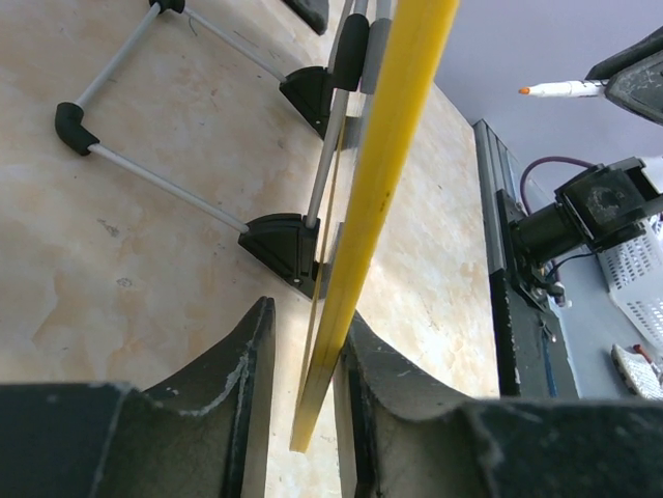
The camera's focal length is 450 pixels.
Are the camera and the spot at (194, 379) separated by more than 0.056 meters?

yes

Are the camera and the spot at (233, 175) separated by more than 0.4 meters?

no

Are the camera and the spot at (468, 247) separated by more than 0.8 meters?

no

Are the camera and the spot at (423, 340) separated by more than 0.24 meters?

yes

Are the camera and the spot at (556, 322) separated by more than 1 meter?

no

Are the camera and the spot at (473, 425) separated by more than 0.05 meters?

no

